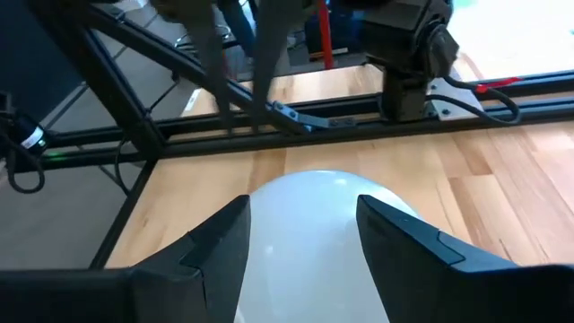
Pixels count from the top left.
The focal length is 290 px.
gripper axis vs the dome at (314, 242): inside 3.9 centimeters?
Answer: yes
